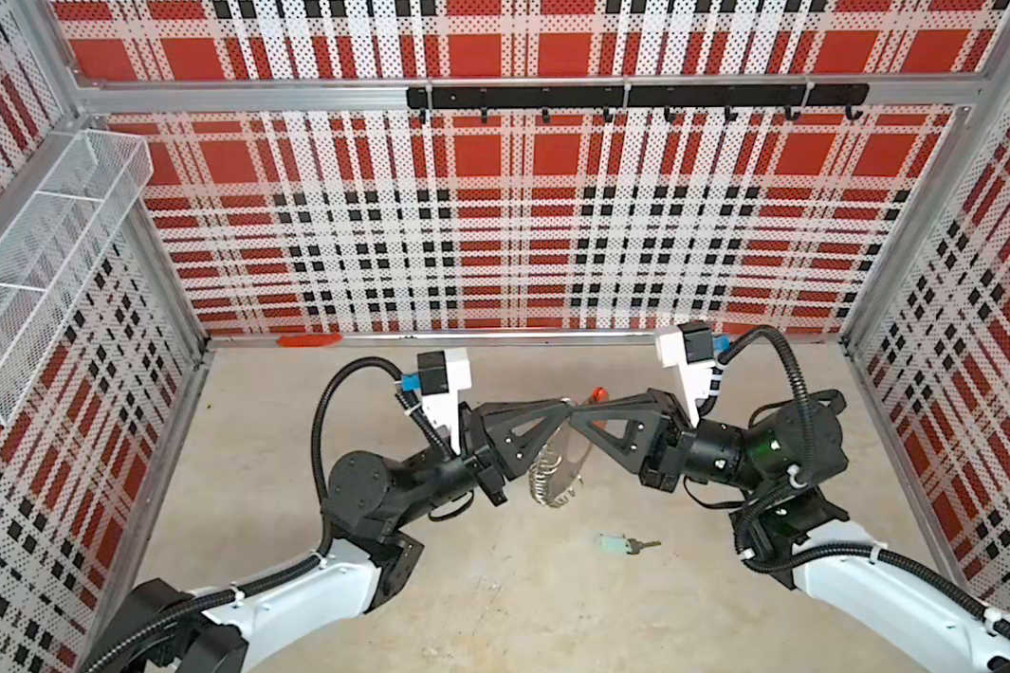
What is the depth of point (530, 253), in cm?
117.9
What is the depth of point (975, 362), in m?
0.97
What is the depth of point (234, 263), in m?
1.17
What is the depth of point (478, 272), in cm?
121.2
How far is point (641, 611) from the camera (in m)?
0.92
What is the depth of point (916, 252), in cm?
109.3
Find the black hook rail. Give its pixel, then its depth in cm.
(854, 99), 90.9 cm
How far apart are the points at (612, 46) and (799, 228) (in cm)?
44.4
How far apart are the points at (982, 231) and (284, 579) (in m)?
1.01
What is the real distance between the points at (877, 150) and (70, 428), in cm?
119.8
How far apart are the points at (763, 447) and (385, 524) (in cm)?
34.1
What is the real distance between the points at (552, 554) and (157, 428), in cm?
70.4
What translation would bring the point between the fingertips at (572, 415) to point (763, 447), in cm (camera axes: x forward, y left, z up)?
-5.9, -15.8, -2.7
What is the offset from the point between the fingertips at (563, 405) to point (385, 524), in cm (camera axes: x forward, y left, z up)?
-2.2, 16.6, -11.0
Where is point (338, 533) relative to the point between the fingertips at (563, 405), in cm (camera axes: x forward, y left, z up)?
-1.9, 21.0, -11.8
